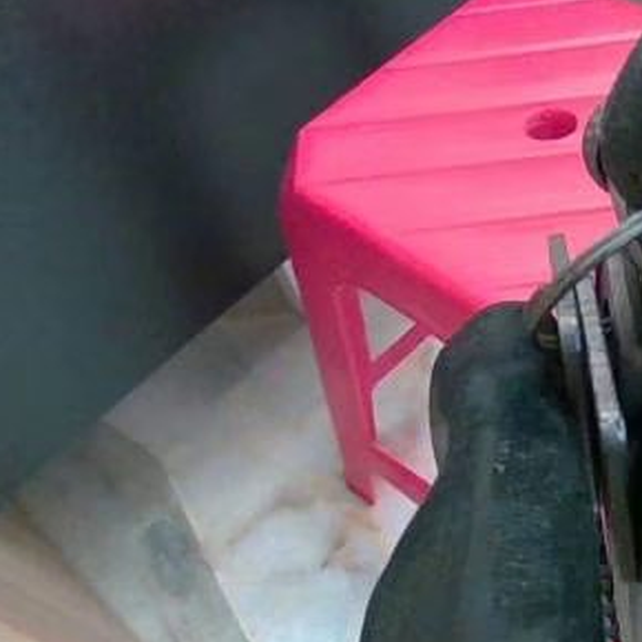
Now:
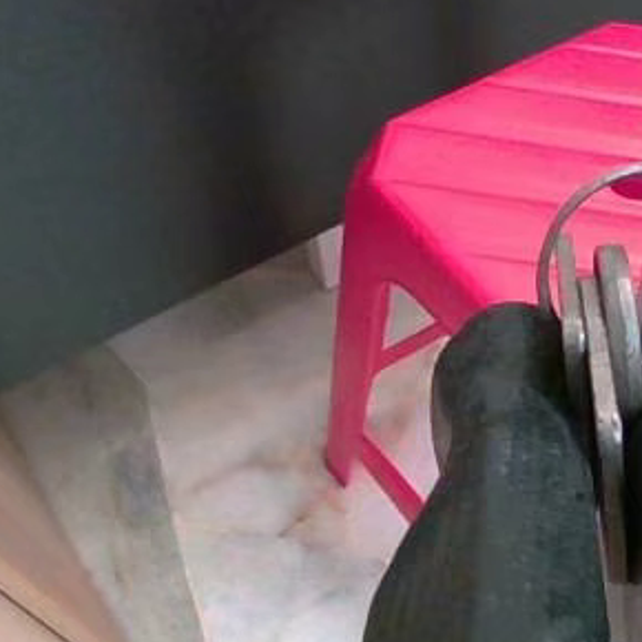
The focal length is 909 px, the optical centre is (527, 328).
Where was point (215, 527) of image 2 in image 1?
[260, 575]
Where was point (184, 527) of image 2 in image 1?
[230, 583]
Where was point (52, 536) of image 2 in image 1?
[101, 620]
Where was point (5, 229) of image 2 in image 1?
out of view
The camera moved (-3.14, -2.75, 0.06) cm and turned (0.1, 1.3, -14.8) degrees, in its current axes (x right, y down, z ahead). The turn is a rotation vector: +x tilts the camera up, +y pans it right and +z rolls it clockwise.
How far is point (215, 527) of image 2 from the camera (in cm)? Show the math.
In image 1: (260, 575)
Lens distortion: small
Without the rotation = (260, 575) rotated by (-0.1, -1.3, 14.8) degrees = (182, 499)
Disparity in x = 182 - 215 = -33 px
Pixels from centre = 182 - 527 = -345 px
Depth = (focal length · move right - pixels from centre · move ahead) / disparity = (909 · (-3.14) - (-345) · 0.06) / (-33) = (-2854.26 - (-20.7)) / (-33) = -2833.56 / (-33) = 85.9 cm
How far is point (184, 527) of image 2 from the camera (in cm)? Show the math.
In image 1: (230, 583)
Lens distortion: small
Without the rotation = (230, 583) rotated by (-0.1, -1.3, 14.8) degrees = (151, 499)
Disparity in x = 151 - 184 = -33 px
Pixels from centre = 151 - 527 = -376 px
Depth = (focal length · move right - pixels from centre · move ahead) / disparity = (909 · (-3.14) - (-376) · 0.06) / (-33) = (-2854.26 - (-22.56)) / (-33) = -2831.7 / (-33) = 85.8 cm
